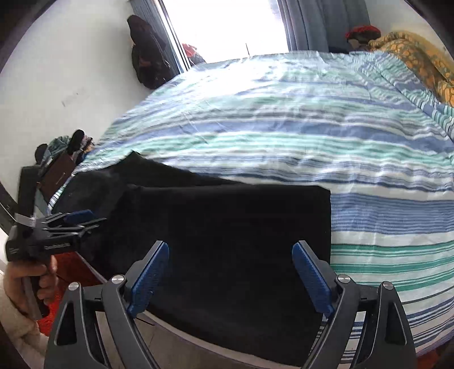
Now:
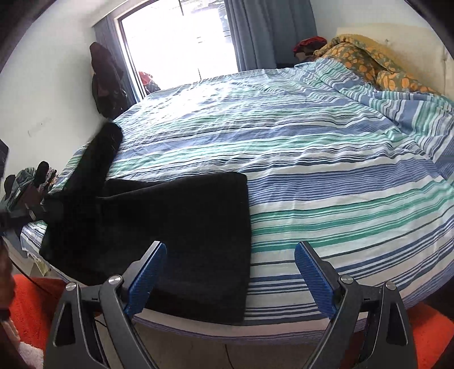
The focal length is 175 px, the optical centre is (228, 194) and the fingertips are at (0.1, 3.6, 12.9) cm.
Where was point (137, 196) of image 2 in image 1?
[189, 195]
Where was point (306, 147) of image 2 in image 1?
[383, 160]
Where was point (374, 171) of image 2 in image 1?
[441, 207]
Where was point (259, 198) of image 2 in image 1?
[340, 223]
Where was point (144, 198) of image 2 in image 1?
[198, 198]
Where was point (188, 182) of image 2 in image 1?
[260, 191]
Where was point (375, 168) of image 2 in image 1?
[443, 203]
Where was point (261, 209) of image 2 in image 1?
[342, 239]
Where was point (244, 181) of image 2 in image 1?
[327, 198]
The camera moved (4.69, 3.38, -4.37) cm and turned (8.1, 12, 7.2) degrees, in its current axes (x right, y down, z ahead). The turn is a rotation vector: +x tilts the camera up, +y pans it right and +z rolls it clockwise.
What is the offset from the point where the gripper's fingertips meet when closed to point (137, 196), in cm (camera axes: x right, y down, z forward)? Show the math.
In image 1: (189, 195)
Lens distortion: large, but it has little effect on this depth
Without the rotation = (189, 195) rotated by (-8.1, -12, -7.2) degrees = (149, 229)
Shift in y = 229 - 196 = 33 px
Pixels from centre = 229 - 194 = 35 px
Depth = (focal length × move down - pixels from centre × move ahead) / shift = (175 × 3.38 - 35 × (-4.37)) / 33 = (591.5 - (-152.95)) / 33 = 744.45 / 33 = 22.6 cm
Right of the camera ≈ -13.0 cm
Down from the camera ≈ 0.3 cm
Offset = (right, down, depth) - fingertips = (-13.0, 0.3, 22.6) - (0.1, 3.6, 12.9) = (-13.1, -3.3, 9.7) cm
Would closing now pinch that exact spot? no
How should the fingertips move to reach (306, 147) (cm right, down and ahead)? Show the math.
In image 1: (383, 160)
Lens distortion: too large to triangulate
Depth by eye ≈ 27.1 cm
Right of the camera ≈ 13.2 cm
Down from the camera ≈ -8.1 cm
Offset = (right, down, depth) - fingertips = (13.2, -8.1, 27.1) - (0.1, 3.6, 12.9) = (13.1, -11.7, 14.2) cm
Would closing now pinch that exact spot? no
